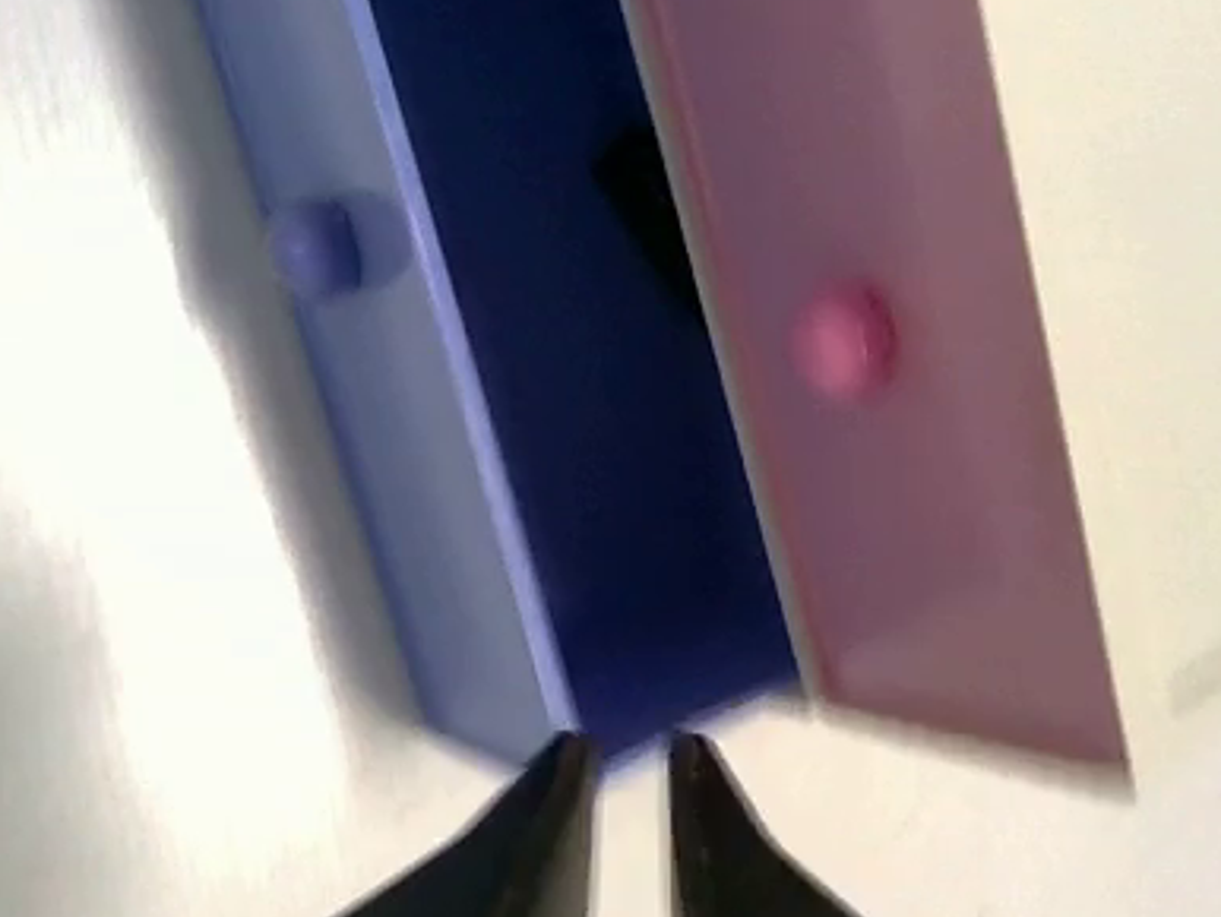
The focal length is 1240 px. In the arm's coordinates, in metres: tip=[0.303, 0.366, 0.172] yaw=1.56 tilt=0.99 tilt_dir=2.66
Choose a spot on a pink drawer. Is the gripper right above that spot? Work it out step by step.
Pink drawer: at (811, 23)
Where the gripper would land: (263, 670)
Error right in the picture: about 0.047 m
Error up in the picture: about 0.108 m
Picture right, in the arm's axes = (cos(yaw), sin(yaw)) = (cos(1.56), sin(1.56)) = (0.011, 1.000)
Picture up, in the arm's axes = (-sin(yaw), cos(yaw)) = (-1.000, 0.011)
Move = error right * picture right + error up * picture up = 0.047 * (0.011, 1.000) + 0.108 * (-1.000, 0.011) = (-0.107, 0.048) m
Goal = tip + move = (0.303, 0.366) + (-0.107, 0.048) = (0.196, 0.414) m
Distance to move = sqrt((-0.107)^2 + 0.048^2) = 0.117 m
Lined up (within 0.02 m)? 0.117 >= 0.02, so no
